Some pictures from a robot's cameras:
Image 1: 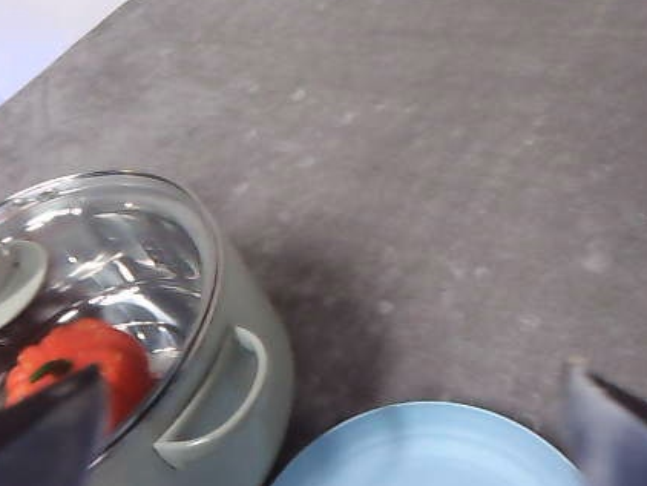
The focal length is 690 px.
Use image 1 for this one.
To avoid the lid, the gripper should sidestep right.
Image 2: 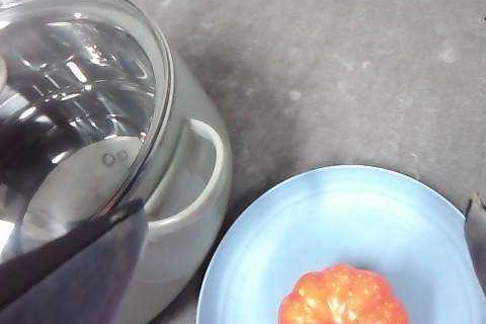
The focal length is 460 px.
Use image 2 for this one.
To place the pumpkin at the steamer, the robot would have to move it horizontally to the left in the image.
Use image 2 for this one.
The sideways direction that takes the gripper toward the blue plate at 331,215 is right.
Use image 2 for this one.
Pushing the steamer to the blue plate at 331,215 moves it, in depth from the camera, farther
